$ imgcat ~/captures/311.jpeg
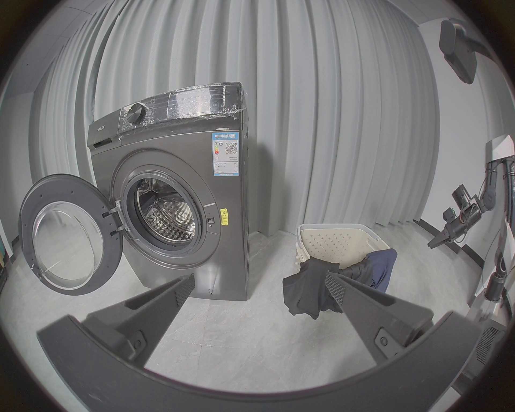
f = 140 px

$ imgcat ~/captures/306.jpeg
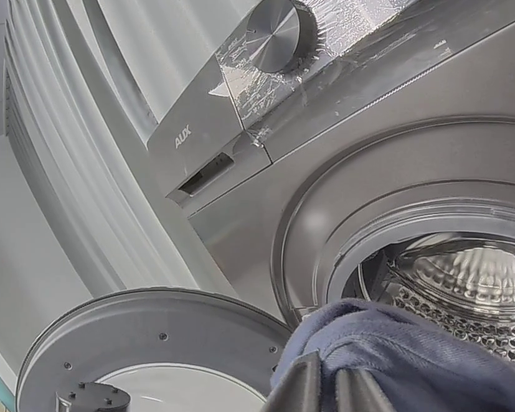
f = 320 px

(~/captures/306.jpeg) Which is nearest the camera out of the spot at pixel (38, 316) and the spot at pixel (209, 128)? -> spot at pixel (209, 128)
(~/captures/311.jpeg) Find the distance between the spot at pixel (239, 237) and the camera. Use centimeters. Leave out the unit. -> 43.2
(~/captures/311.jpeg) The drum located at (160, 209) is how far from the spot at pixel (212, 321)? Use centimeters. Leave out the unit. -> 64.5
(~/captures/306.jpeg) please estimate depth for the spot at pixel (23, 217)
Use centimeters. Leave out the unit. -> 333.1
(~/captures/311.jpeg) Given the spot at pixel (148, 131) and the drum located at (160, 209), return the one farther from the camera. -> drum located at (160, 209)
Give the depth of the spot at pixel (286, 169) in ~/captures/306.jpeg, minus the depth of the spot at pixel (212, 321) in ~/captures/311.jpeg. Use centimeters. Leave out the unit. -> -20.0
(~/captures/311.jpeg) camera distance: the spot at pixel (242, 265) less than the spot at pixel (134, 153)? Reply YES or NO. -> NO
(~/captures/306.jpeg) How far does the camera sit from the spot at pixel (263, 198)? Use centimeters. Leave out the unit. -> 33.3
